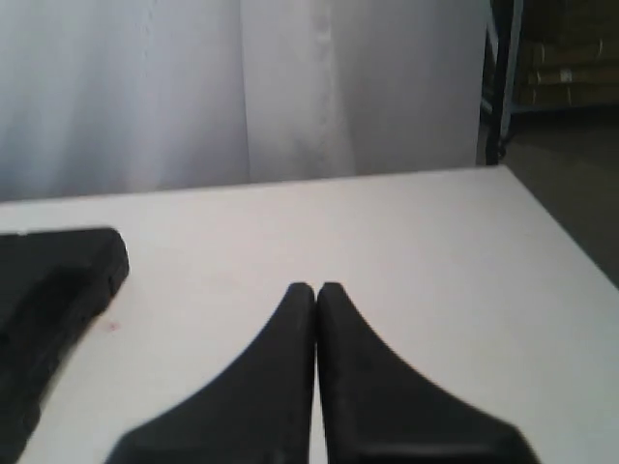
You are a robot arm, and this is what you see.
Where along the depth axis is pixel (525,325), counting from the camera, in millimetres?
Roughly 409 mm from the viewpoint.
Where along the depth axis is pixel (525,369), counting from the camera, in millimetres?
Roughly 368 mm from the viewpoint.
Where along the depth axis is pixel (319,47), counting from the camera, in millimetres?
Roughly 727 mm from the viewpoint.
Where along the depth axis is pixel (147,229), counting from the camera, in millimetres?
Roughly 616 mm from the viewpoint.
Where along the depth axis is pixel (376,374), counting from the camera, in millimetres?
Roughly 74 mm from the viewpoint.
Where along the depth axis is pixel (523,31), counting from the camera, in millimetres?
Roughly 2640 mm from the viewpoint.
